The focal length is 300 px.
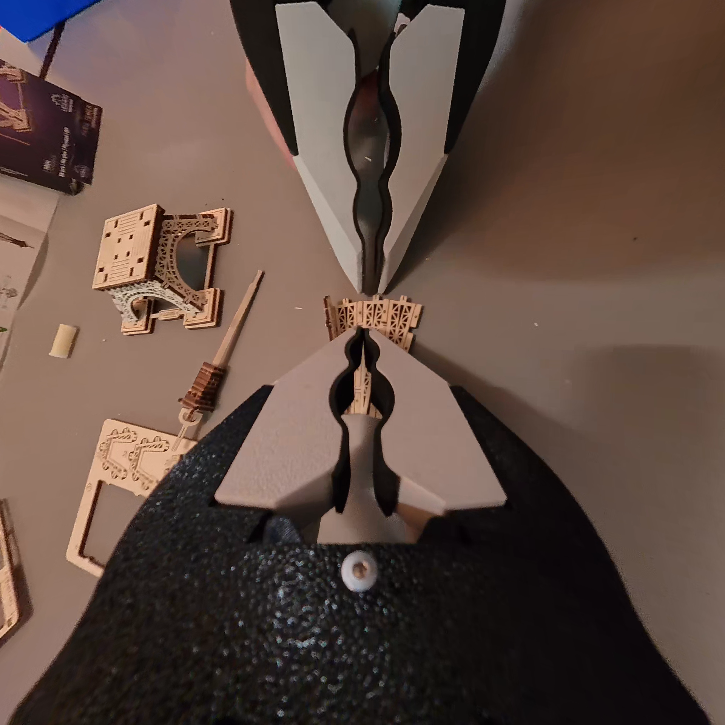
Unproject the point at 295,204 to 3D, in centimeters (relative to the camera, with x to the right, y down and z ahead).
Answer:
(-4.2, -10.1, 19.3)

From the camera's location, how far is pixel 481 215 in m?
0.152

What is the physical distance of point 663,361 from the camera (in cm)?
11.8

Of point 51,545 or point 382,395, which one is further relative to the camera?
point 51,545

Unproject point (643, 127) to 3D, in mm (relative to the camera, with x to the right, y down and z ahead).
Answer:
(125, -105, 135)

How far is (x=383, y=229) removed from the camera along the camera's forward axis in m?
0.140

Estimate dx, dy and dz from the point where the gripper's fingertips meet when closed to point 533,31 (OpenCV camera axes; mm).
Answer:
(91, -162, 9)

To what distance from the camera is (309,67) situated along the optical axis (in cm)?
10.6

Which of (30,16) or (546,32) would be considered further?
(30,16)

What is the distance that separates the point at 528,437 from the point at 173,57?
16.09 inches

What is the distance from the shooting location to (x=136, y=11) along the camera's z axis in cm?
30.8

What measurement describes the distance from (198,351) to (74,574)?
0.162 m

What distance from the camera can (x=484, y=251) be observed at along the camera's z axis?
148 mm

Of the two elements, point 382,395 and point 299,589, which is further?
point 382,395

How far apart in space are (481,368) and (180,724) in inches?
5.27

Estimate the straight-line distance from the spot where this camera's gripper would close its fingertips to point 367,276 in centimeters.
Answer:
3.5

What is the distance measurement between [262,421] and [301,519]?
0.092 feet

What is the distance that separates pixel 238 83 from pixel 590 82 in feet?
0.776

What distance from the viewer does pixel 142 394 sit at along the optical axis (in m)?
0.205

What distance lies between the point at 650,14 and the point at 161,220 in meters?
0.271

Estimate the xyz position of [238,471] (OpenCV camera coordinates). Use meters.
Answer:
(-0.029, 0.025, 0.071)

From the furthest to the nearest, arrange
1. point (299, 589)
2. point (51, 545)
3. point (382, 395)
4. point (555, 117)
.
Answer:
point (51, 545) → point (555, 117) → point (382, 395) → point (299, 589)

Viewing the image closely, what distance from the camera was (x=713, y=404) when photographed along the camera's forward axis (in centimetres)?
11.1

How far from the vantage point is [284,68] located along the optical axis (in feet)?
0.345

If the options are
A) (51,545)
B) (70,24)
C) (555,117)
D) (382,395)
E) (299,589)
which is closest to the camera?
(299,589)

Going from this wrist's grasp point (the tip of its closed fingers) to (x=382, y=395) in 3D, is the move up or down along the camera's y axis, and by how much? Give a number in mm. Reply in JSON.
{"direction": "down", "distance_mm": 26}

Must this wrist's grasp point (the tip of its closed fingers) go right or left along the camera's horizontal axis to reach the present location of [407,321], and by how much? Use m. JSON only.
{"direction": "right", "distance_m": 0.022}
